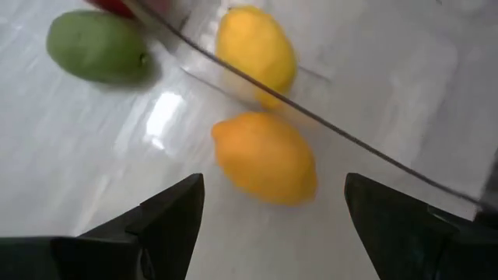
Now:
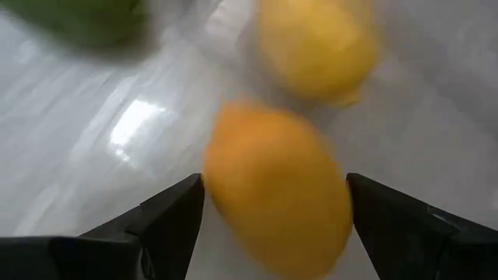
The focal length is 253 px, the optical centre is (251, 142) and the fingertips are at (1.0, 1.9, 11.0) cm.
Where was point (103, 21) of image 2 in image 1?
[125, 71]
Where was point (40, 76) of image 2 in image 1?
[93, 105]
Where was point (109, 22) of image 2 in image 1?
[129, 71]
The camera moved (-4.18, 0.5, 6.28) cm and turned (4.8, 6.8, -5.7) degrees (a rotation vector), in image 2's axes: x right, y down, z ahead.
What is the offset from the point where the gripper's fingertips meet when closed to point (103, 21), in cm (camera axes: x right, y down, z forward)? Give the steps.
In image 1: (125, 71)
Lens distortion: small
Corrected for the turn = (125, 71) rotated by (-4.8, -6.8, 5.7) degrees = (96, 75)
Disparity in y = 75 - 21 = 54 px
Pixels from centre = 75 - 142 = -67 px
Depth = (focal length · move down - pixels from centre · move ahead) / disparity = (253 · 0.5 - (-67) · 6.28) / 54 = (126.5 - (-420.76)) / 54 = 547.26 / 54 = 10.1 cm
Right of the camera = (x - centre x) · depth / focal length = (103 - 251) · 10.1 / 253 = -5.9 cm
Down from the camera = (y - centre y) · depth / focal length = (21 - 142) · 10.1 / 253 = -4.8 cm
Offset = (right, down, depth) - fingertips = (-5.9, -4.8, 10.1) - (1.0, 1.9, 11.0) = (-6.9, -6.7, -0.9) cm
Between the fingers? no
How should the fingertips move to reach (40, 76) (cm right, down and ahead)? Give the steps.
In image 1: (93, 105)
Lens distortion: small
Corrected for the turn = (93, 105) rotated by (-4.8, -6.8, 5.7) degrees = (54, 106)
Disparity in y = 106 - 76 = 30 px
Pixels from centre = 106 - 142 = -36 px
Depth = (focal length · move down - pixels from centre · move ahead) / disparity = (253 · 0.5 - (-36) · 6.28) / 30 = (126.5 - (-226.08)) / 30 = 352.58 / 30 = 11.8 cm
Right of the camera ≈ -10.0 cm
Down from the camera ≈ -3.1 cm
Offset = (right, down, depth) - fingertips = (-10.0, -3.1, 11.8) - (1.0, 1.9, 11.0) = (-11.0, -5.0, 0.8) cm
Between the fingers? no
